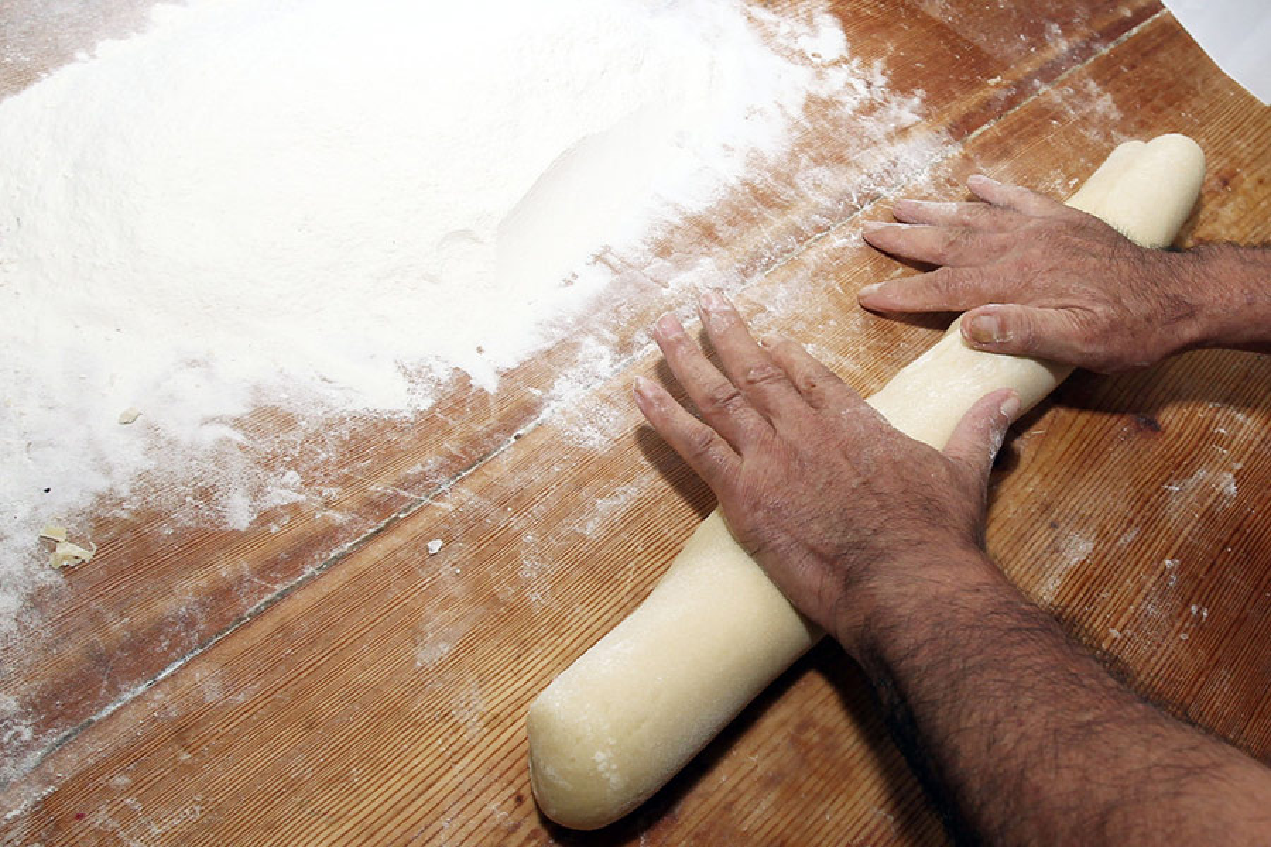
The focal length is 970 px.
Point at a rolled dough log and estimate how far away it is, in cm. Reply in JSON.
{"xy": [737, 603], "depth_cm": 47.7}
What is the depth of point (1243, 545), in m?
0.585
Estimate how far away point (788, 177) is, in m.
0.697
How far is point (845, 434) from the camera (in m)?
0.509
